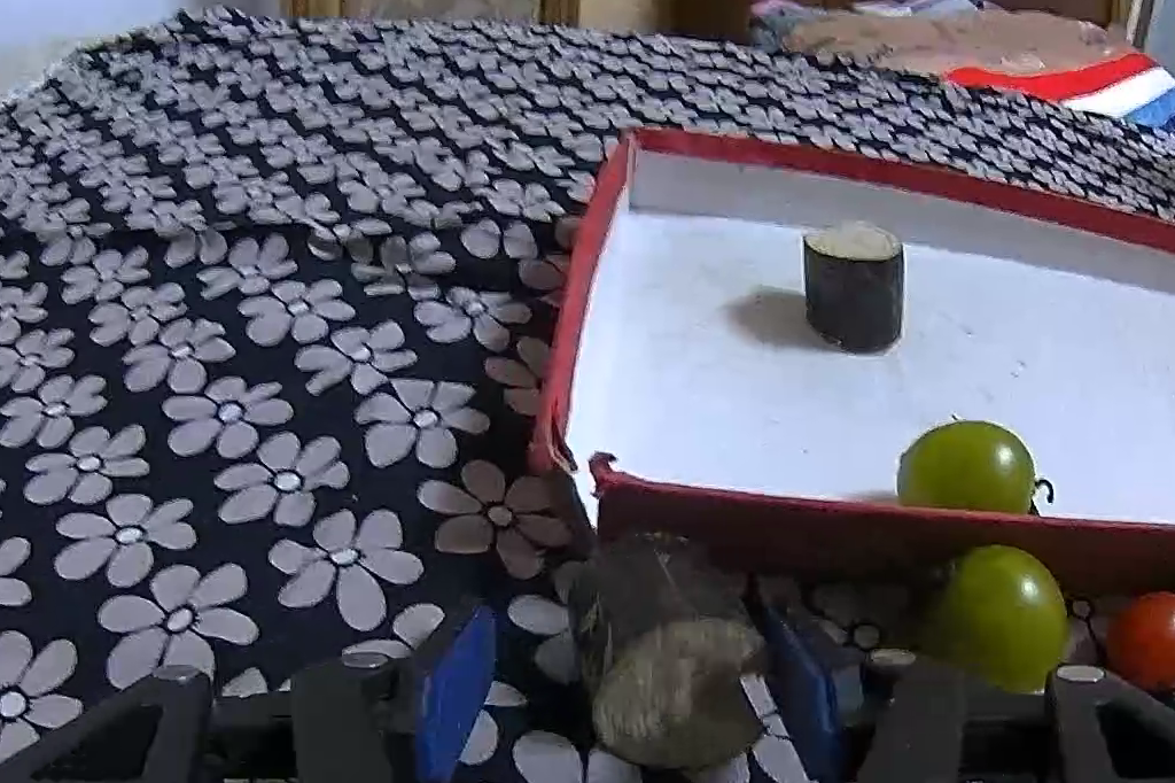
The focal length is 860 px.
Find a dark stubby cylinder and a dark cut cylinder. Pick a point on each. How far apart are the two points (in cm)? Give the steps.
Dark stubby cylinder: pixel (664, 630), depth ≈ 12.9 cm
Dark cut cylinder: pixel (849, 268), depth ≈ 26.6 cm
Gap in the image plane ≈ 10.3 cm
Depth gap = 26.6 − 12.9 = 13.7 cm
Straight-line distance = √(gap in the image plane² + depth gap²) = √(10.3² + 13.7²) = 17.1 cm
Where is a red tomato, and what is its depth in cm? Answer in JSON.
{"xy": [1154, 641], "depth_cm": 17.1}
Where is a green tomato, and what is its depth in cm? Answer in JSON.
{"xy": [964, 464], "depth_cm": 19.7}
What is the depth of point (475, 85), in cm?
49.4
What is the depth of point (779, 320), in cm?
29.0
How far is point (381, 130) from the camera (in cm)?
42.4
